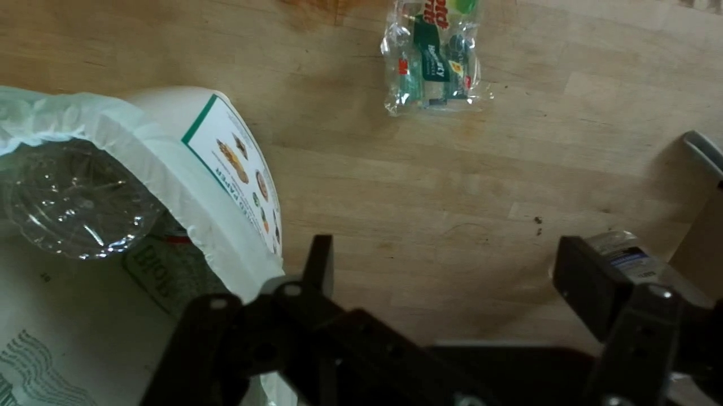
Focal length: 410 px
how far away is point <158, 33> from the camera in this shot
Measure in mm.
about 344 mm
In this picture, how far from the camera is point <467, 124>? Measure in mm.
about 406 mm
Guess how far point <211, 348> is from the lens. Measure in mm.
about 91 mm
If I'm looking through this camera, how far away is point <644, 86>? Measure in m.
about 0.399 m
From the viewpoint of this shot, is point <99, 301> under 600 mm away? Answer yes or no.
yes
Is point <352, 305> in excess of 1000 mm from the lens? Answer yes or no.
no
